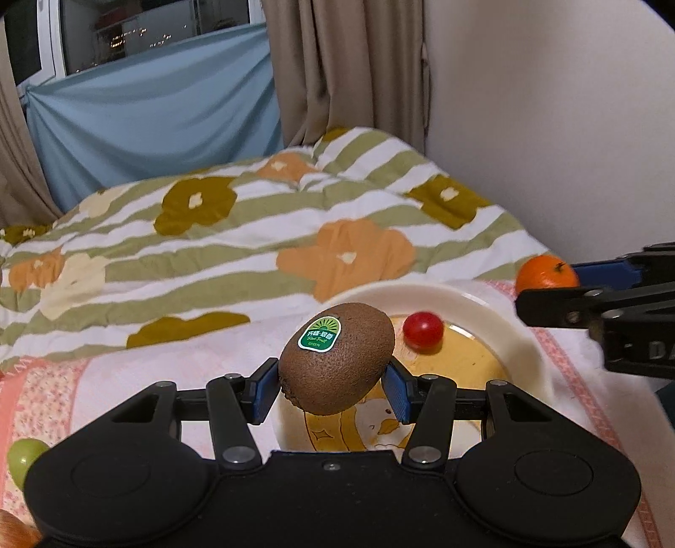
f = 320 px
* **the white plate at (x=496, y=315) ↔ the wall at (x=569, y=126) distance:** 30.0 inches
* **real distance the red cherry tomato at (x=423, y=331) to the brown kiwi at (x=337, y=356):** 5.1 inches
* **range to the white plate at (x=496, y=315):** 9.3 inches
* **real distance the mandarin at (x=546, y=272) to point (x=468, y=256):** 19.9 inches
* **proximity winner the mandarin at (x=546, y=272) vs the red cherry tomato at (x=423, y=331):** the mandarin
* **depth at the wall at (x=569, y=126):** 22.6 inches
